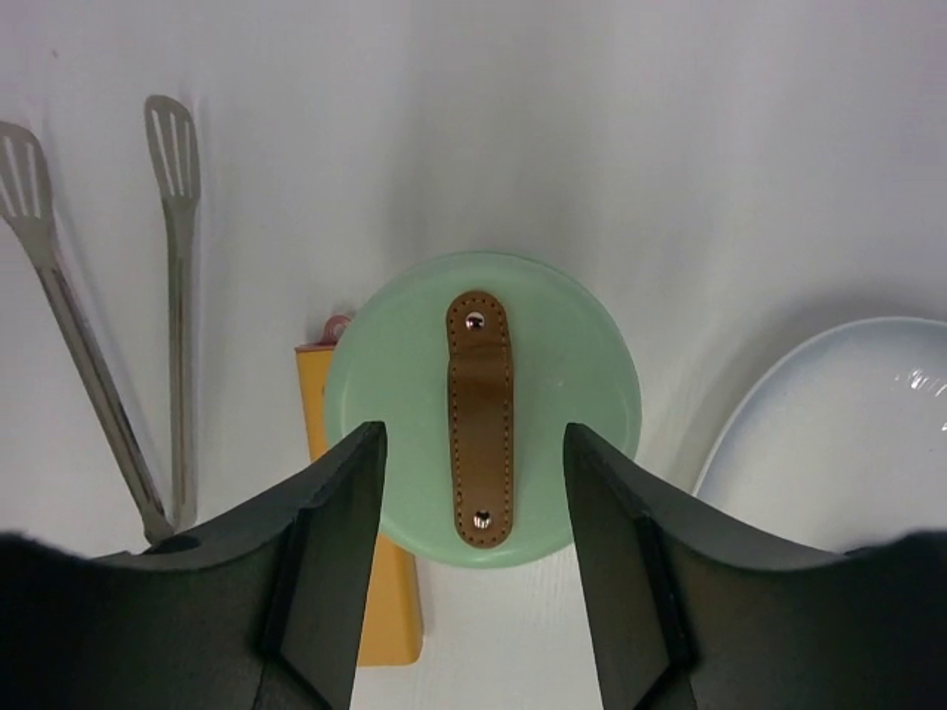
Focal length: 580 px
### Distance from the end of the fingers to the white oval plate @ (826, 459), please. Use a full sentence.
The separation between the fingertips and the white oval plate measures 27.2 cm.

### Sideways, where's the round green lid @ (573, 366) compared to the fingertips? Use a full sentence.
The lateral move that lines the hand up with the round green lid is 3.1 cm right.

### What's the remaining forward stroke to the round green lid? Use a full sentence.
The forward offset of the round green lid from the gripper's fingertips along the gripper's axis is 3.5 cm.

